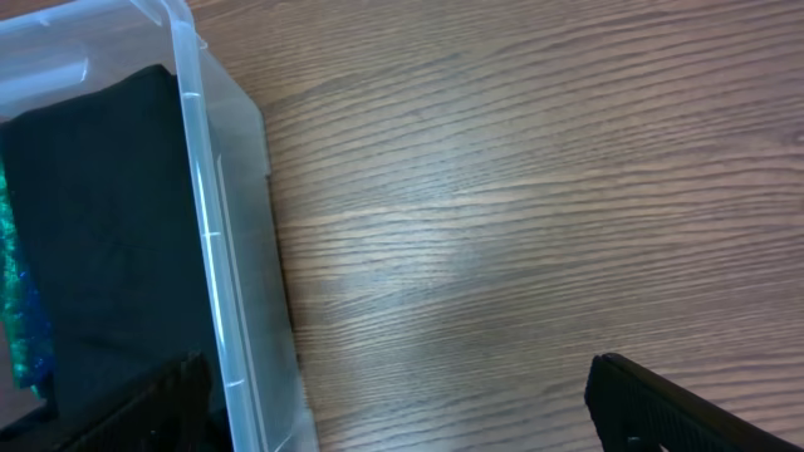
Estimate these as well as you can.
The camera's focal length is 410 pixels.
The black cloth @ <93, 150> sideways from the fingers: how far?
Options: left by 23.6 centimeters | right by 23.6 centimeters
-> left by 23.6 centimeters
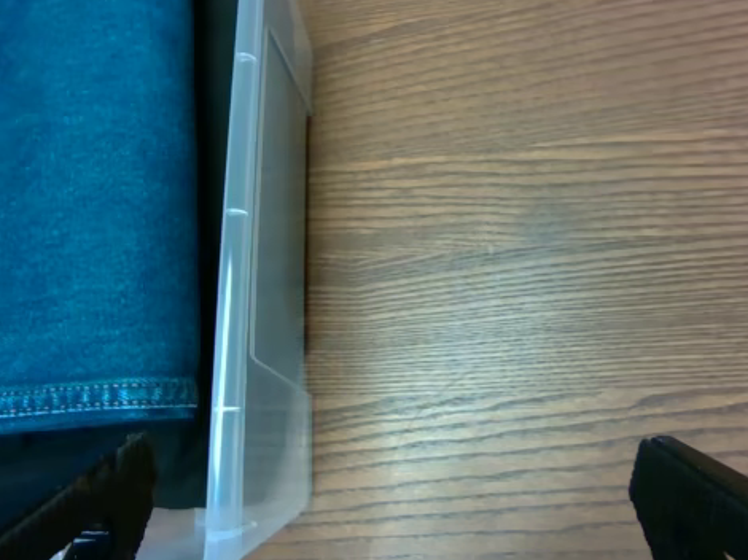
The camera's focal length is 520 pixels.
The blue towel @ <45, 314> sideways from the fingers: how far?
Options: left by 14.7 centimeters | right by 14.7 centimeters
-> left by 14.7 centimeters
